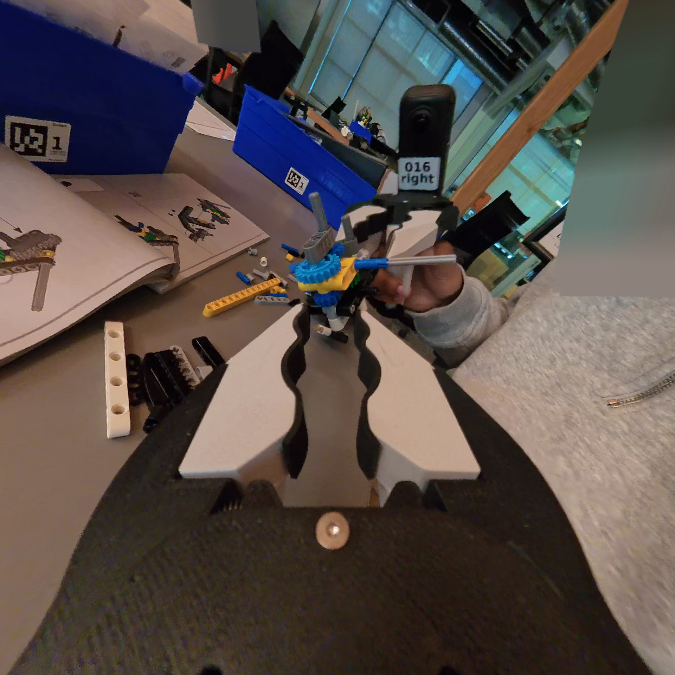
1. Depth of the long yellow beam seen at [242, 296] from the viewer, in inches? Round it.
10 inches.
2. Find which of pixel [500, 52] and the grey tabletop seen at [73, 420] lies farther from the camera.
Pixel [500, 52].
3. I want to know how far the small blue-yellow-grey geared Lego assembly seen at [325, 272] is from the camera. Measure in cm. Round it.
13 centimeters.
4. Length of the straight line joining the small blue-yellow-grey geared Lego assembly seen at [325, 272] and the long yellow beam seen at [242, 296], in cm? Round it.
14 centimeters.
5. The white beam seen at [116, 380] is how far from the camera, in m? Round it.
0.14 meters.
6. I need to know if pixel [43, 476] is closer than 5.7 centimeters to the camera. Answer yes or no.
No.
